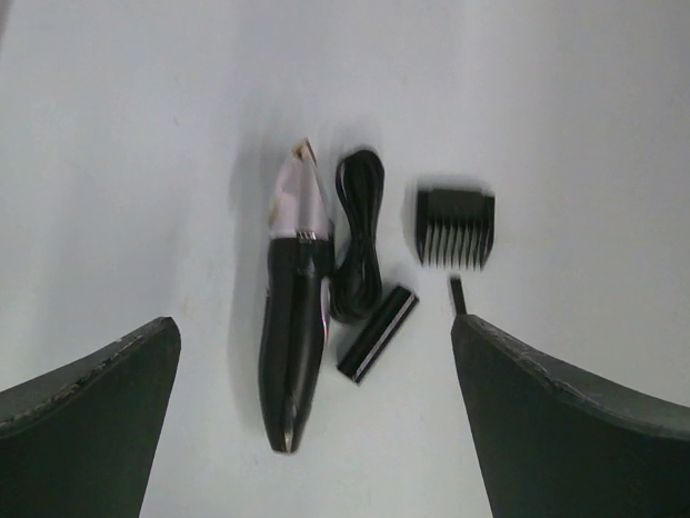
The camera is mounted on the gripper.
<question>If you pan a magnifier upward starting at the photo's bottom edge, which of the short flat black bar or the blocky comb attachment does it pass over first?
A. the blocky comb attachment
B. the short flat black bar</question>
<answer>B. the short flat black bar</answer>
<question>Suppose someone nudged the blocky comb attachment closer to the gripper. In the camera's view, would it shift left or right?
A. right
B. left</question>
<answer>B. left</answer>
